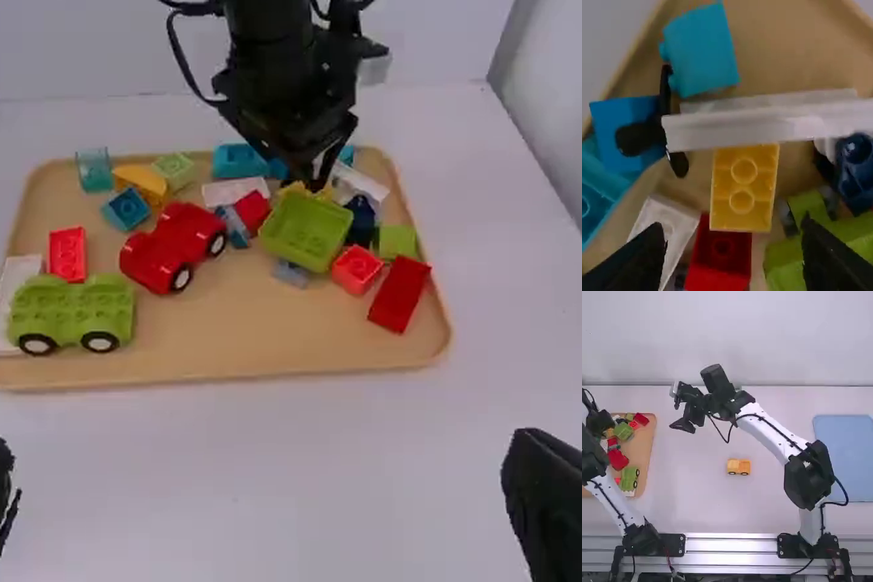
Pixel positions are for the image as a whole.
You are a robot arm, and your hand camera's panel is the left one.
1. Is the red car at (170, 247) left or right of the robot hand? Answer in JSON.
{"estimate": "left"}
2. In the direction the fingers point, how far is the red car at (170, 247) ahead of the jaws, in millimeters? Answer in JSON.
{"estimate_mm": 342}
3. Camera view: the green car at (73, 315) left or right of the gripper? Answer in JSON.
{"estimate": "left"}
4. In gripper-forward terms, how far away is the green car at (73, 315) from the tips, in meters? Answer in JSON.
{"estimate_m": 0.284}
